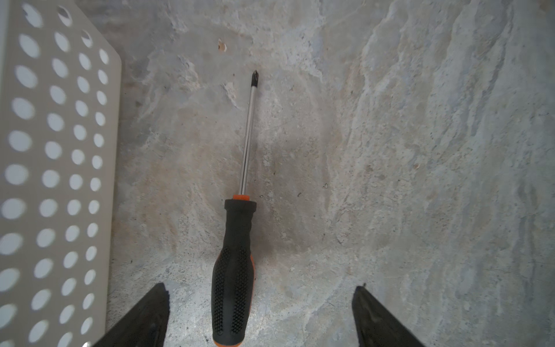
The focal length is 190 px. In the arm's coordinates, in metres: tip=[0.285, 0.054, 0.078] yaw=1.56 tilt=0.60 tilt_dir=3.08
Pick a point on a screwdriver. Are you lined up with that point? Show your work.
Screwdriver: at (234, 285)
Spot straight below the gripper: (270, 256)
Offset right in the image ≈ -0.024 m
Offset up in the image ≈ -0.012 m
Image right, in the arm's axes = (cos(yaw), sin(yaw)) = (cos(1.56), sin(1.56)) = (0.011, 1.000)
Image up, in the arm's axes = (-sin(yaw), cos(yaw)) = (-1.000, 0.011)
Move = offset right × image right + offset up × image up = -0.024 × (0.011, 1.000) + (-0.012) × (-1.000, 0.011) = (0.012, -0.024) m
New position = tip + move = (0.285, 0.054) + (0.012, -0.024) = (0.297, 0.030) m
Distance to move = √(0.012² + (-0.024)²) = 0.027 m
Lined up (within 0.02 m)? 0.027 ≥ 0.02, so no
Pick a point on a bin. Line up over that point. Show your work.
Bin: at (44, 180)
Spot straight below the gripper: (270, 256)
Offset right in the image ≈ -0.122 m
Offset up in the image ≈ 0.050 m
Image right, in the arm's axes = (cos(yaw), sin(yaw)) = (cos(1.56), sin(1.56)) = (0.011, 1.000)
Image up, in the arm's axes = (-sin(yaw), cos(yaw)) = (-1.000, 0.011)
Move = offset right × image right + offset up × image up = -0.122 × (0.011, 1.000) + 0.050 × (-1.000, 0.011) = (-0.051, -0.121) m
New position = tip + move = (0.285, 0.054) + (-0.051, -0.121) = (0.234, -0.067) m
Distance to move = √((-0.051)² + (-0.121)²) = 0.131 m
Already lined up (within 0.02 m)? 0.131 ≥ 0.02, so no
